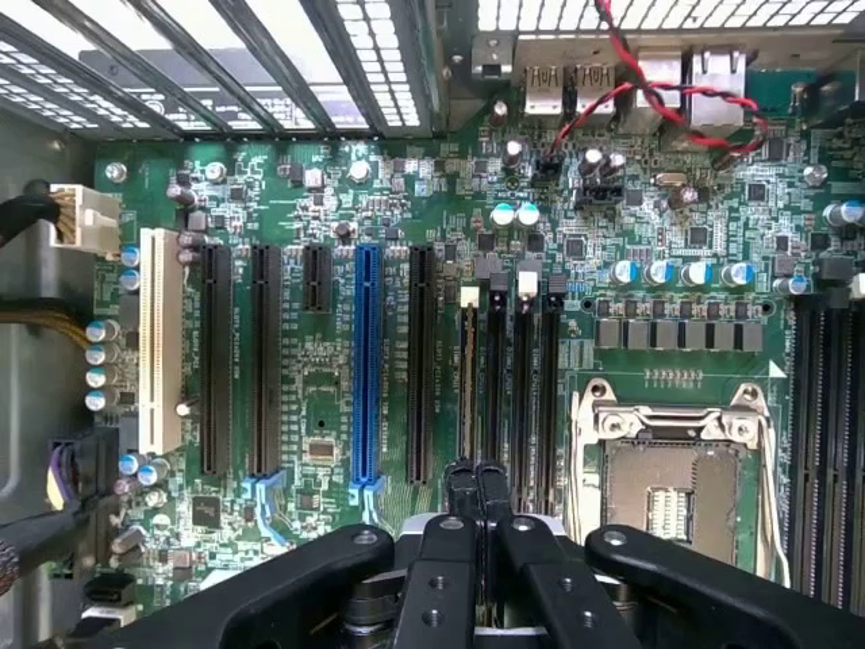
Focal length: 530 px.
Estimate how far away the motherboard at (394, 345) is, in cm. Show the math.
Actual size ≈ 27.0 cm
Endpoints: (94, 361), (796, 325)
Apparent size = √((796 - 94)² + (361 - 325)²) = 703 px
Distance = focal length · actual size / apparent size = 530 · 27.0 / 703 = 20.4 cm
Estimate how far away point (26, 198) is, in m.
0.16
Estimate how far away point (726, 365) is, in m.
0.20
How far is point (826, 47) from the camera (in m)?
0.17
